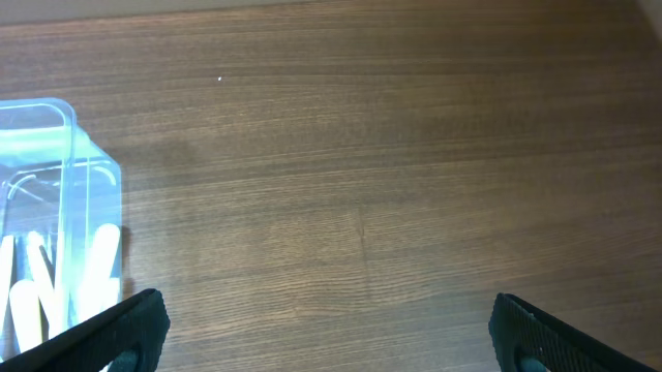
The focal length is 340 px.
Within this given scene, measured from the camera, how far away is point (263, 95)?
39.3 centimetres

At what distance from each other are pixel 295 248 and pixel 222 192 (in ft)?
0.315

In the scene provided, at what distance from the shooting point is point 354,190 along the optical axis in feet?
1.195

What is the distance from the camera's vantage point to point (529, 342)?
7.7cm

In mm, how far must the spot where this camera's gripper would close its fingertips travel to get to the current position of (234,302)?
251

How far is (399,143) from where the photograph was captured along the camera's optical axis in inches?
15.27

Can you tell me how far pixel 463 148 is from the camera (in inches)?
15.49

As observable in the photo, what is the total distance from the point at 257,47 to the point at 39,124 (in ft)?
0.782

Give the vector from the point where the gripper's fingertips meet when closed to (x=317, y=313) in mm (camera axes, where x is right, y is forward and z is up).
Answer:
(-10, 225, -88)

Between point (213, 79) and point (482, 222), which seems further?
point (213, 79)

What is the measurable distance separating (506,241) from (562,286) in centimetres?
7.2

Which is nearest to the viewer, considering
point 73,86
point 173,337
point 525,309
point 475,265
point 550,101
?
point 525,309

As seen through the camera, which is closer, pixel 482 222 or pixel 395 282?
pixel 395 282

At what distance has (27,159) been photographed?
1.065ft

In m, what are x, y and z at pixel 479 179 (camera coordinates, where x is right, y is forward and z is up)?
(0.173, 0.382, 0.006)

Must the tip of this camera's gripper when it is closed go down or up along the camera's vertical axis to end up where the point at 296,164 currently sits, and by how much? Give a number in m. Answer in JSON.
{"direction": "up", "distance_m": 0.057}

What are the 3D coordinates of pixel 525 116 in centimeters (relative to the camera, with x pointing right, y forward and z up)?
(24.7, 41.6, 8.6)

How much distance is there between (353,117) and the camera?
1.293 ft

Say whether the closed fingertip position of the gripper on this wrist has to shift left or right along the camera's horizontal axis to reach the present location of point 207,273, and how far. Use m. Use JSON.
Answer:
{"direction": "left", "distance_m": 0.116}

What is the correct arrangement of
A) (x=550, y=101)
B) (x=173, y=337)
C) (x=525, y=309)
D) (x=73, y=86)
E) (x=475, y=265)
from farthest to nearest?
(x=550, y=101), (x=73, y=86), (x=475, y=265), (x=173, y=337), (x=525, y=309)

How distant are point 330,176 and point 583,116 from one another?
33.8 cm

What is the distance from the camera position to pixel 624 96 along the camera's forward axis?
441 mm

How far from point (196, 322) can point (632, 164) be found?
52.7 centimetres

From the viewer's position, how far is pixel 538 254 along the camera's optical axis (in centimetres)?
35.9

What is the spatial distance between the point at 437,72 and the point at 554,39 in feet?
0.629

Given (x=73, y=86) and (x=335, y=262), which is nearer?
(x=335, y=262)

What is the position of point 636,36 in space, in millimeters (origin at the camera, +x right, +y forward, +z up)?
(443, 479, 213)
